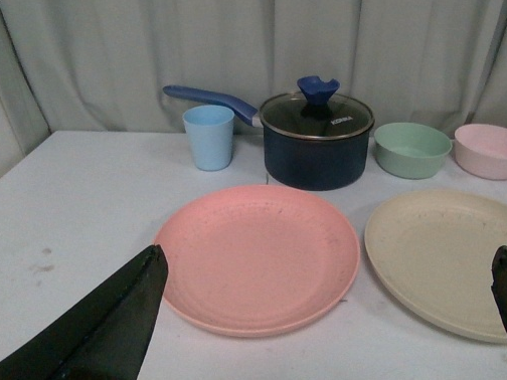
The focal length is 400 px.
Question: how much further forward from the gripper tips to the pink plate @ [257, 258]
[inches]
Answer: approx. 10.4in

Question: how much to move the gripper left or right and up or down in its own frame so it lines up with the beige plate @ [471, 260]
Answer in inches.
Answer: 8.0in to the right / 10.0in down

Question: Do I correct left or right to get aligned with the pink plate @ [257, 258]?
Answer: left

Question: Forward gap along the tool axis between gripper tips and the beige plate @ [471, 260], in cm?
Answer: approx. 26.1cm

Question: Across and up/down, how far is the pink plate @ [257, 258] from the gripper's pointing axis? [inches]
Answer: 1.6in to the left / 9.9in down

